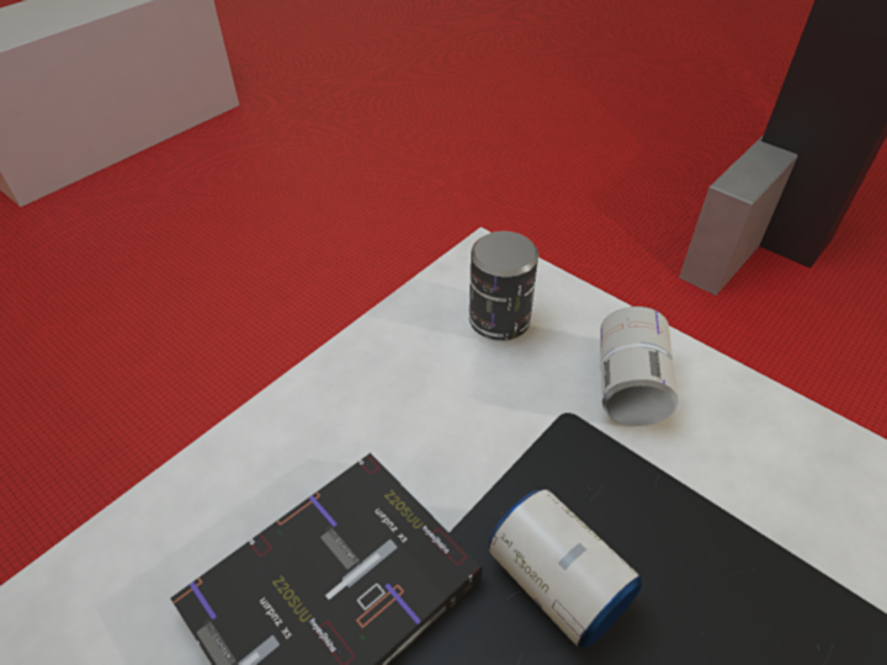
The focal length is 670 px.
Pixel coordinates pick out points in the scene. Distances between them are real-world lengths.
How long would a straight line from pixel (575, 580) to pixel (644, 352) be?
0.252 m
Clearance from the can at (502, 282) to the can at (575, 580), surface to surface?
0.222 m
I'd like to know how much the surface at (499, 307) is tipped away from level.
90 degrees
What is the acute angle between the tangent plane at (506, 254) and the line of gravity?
90 degrees
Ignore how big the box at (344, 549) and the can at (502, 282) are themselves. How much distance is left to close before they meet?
0.208 m
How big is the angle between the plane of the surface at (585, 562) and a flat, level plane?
0 degrees
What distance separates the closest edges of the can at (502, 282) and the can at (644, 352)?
0.080 m
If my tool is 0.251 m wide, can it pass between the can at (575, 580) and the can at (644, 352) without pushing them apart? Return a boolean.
false
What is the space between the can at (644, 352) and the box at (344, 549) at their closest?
0.208 m
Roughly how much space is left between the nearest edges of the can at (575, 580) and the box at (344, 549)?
0.013 m
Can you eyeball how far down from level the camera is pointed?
47 degrees
